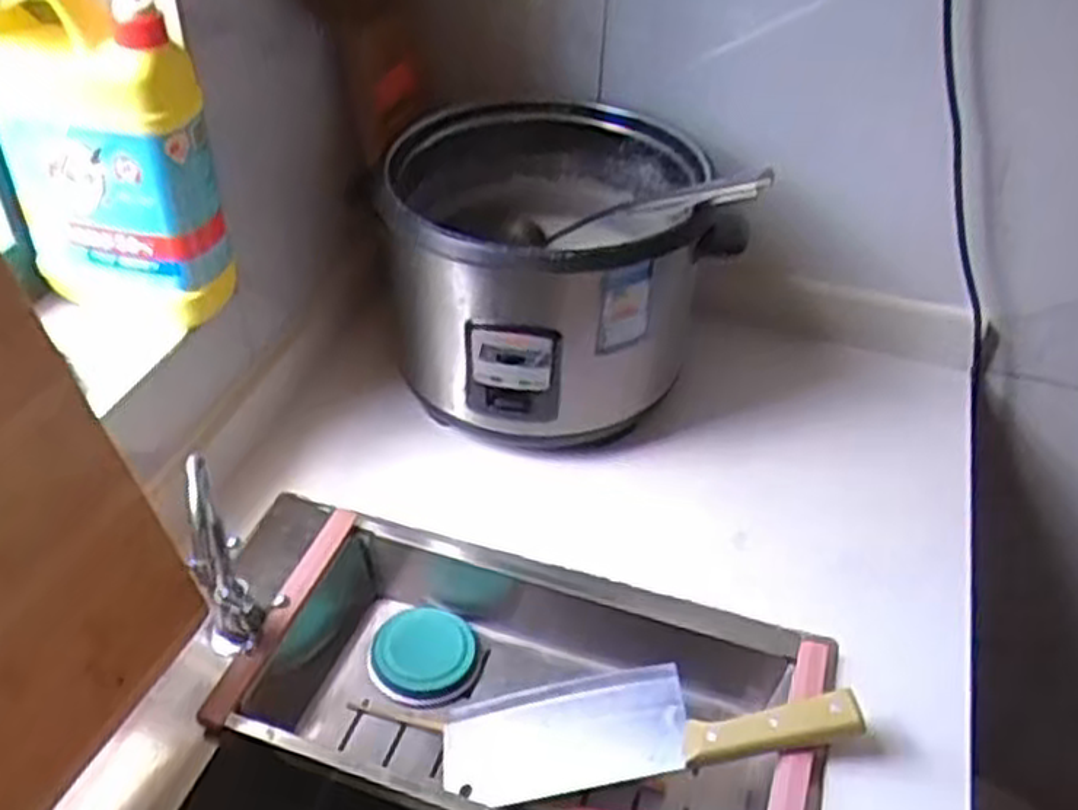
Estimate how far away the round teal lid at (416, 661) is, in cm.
76.7
